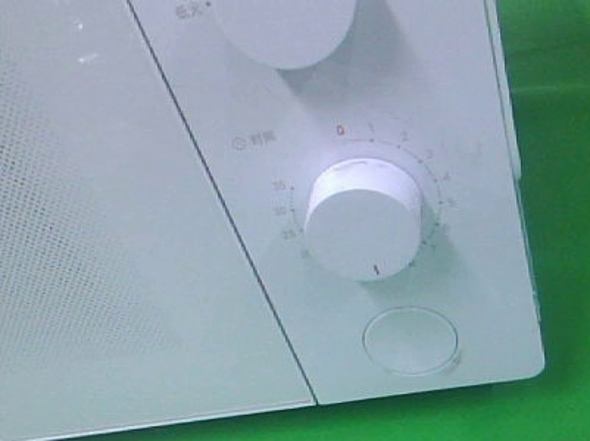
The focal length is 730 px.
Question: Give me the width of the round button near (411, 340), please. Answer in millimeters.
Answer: 35

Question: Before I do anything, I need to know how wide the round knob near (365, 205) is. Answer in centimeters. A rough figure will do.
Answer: 3

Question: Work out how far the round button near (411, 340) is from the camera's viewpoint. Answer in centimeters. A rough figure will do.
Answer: 28

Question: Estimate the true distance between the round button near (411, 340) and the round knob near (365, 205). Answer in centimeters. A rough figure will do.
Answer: 7

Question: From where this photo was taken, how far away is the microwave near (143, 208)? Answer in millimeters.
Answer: 251

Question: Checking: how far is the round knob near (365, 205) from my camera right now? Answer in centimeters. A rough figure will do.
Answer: 22

